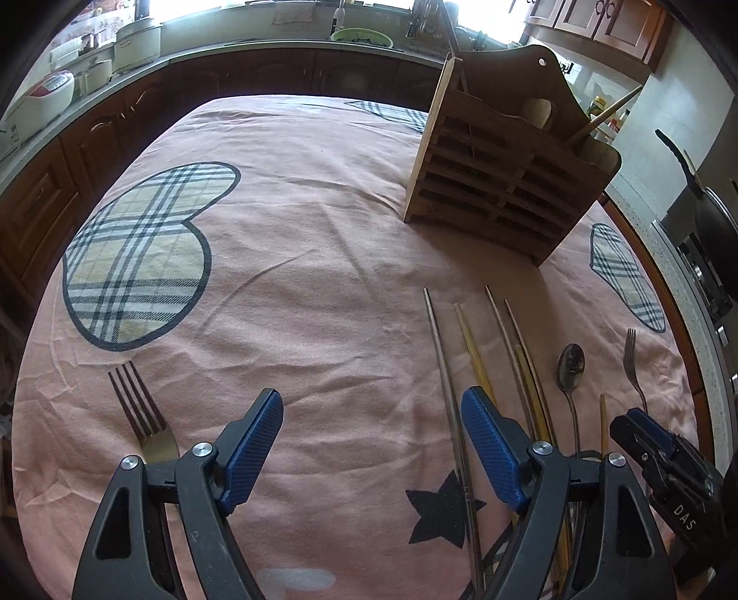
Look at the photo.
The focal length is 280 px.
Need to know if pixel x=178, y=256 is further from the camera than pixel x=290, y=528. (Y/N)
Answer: Y.
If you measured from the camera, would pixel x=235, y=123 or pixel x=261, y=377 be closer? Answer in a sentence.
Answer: Measured from the camera, the closer of pixel x=235, y=123 and pixel x=261, y=377 is pixel x=261, y=377.
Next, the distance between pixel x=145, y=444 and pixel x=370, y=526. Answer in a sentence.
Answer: The direct distance between pixel x=145, y=444 and pixel x=370, y=526 works out to 12.9 cm.
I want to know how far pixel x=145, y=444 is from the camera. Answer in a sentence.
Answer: The distance between the camera and pixel x=145, y=444 comes out to 11.2 cm.
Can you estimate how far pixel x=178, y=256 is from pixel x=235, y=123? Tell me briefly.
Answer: Going straight from pixel x=235, y=123 to pixel x=178, y=256 covers 26.6 cm.
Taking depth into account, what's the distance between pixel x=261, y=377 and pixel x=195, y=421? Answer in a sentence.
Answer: Measured point to point, pixel x=261, y=377 and pixel x=195, y=421 are 4.6 cm apart.
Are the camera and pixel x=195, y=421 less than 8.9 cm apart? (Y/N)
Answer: N.
